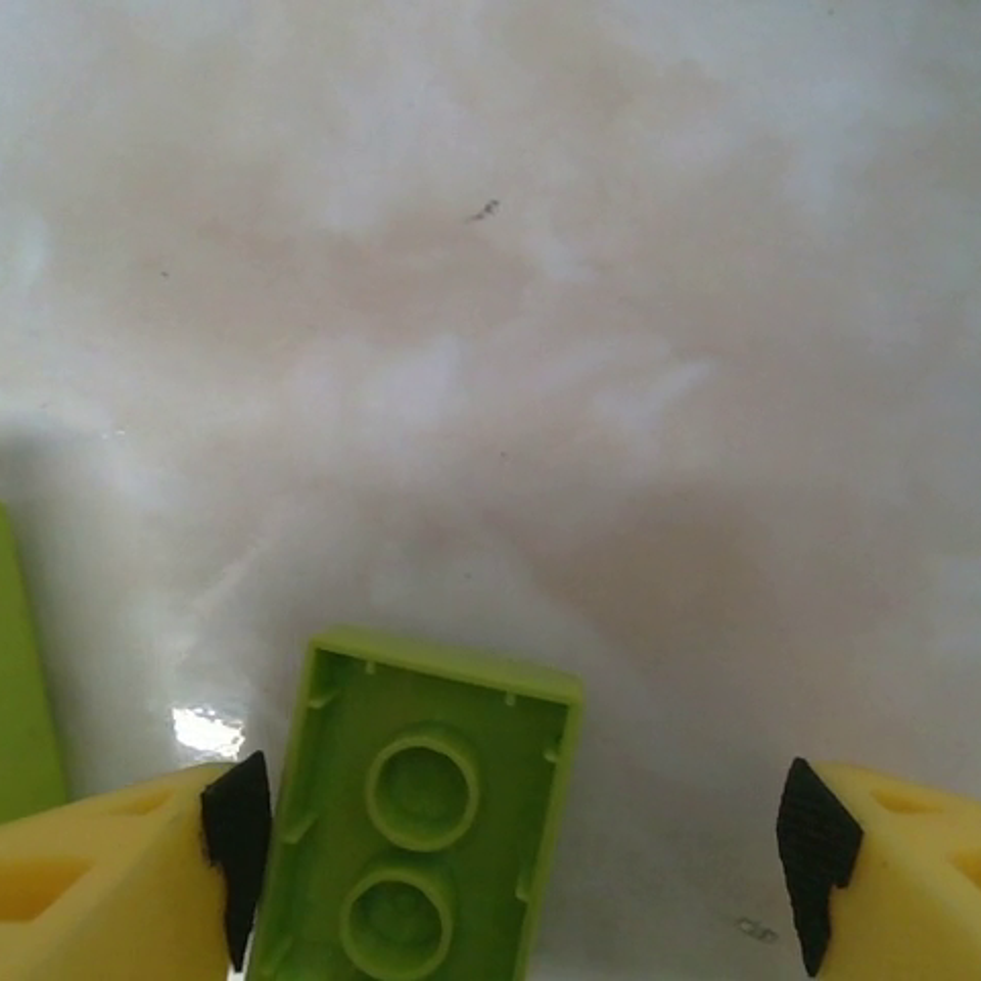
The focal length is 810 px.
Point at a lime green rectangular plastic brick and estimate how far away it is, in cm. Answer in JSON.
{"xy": [428, 765], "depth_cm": 9.3}
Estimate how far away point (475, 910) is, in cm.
9.4
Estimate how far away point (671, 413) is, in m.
0.099
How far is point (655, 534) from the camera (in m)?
0.100
